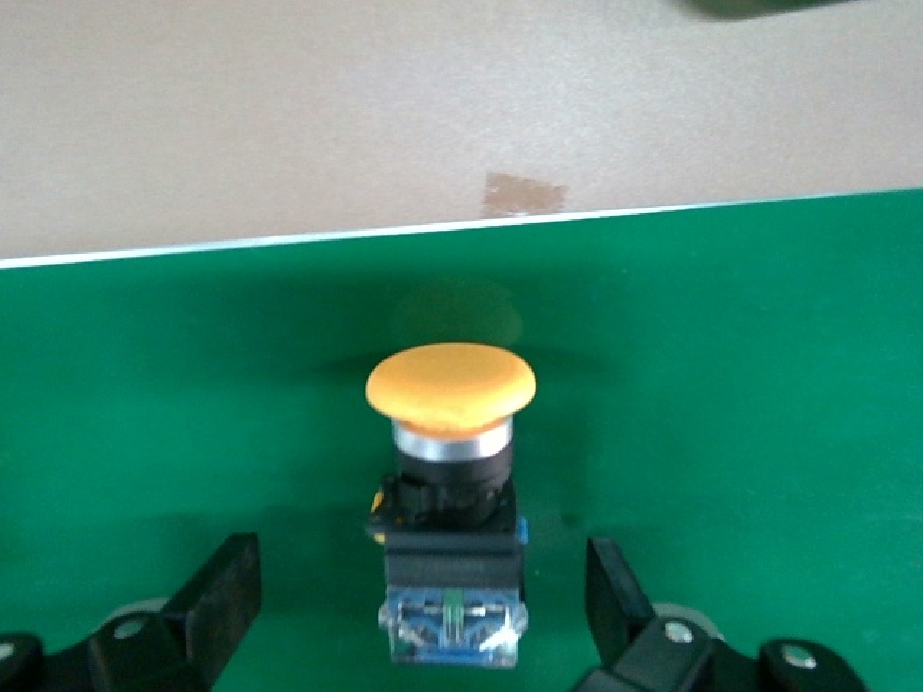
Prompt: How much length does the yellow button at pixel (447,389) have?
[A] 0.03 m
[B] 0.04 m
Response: B

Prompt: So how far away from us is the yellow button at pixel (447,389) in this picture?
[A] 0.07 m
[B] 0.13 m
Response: B

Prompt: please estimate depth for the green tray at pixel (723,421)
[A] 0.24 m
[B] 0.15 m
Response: B

